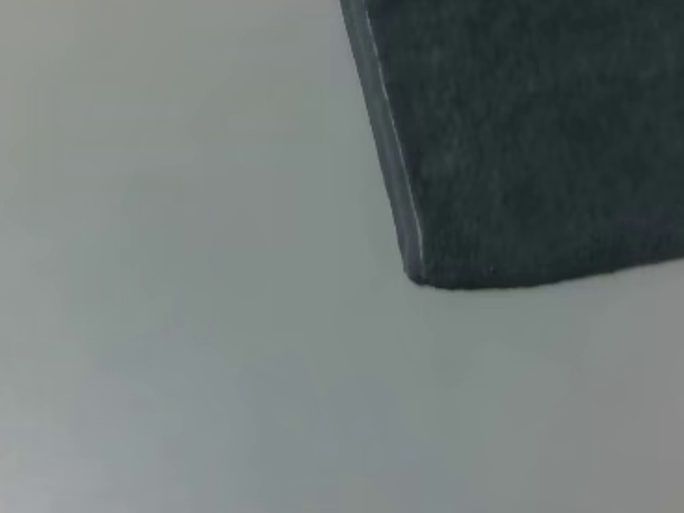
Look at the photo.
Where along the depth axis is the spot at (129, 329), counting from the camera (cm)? 35.9
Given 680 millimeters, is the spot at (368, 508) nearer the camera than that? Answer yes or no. yes
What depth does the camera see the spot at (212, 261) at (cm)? 37.0
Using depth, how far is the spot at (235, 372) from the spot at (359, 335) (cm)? 4.1
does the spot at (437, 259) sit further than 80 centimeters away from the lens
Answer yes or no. no
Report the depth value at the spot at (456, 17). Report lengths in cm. 41.1
